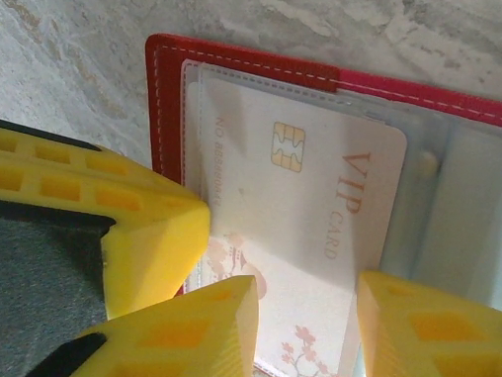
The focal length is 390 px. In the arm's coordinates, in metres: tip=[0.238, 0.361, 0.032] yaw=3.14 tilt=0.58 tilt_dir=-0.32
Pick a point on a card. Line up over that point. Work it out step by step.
Card: pixel (298, 179)
Going straight down, the gripper lands at: (322, 275)
Gap right in the image ≈ -0.006 m
Gap up in the image ≈ 0.026 m
Image right, in the arm's axes = (cos(yaw), sin(yaw)) = (cos(3.14), sin(3.14)) = (-1.000, 0.002)
Image up, in the arm's axes = (-sin(yaw), cos(yaw)) = (-0.002, -1.000)
Move = gap right · image right + gap up · image up = -0.006 · (-1.000, 0.002) + 0.026 · (-0.002, -1.000) = (0.006, -0.026) m
Goal = tip + move = (0.238, 0.361) + (0.006, -0.026) = (0.244, 0.335) m
Length of the move = √(0.006² + (-0.026)²) = 0.027 m
Lined up before the move (within 0.02 m)? 0.027 ≥ 0.02, so no
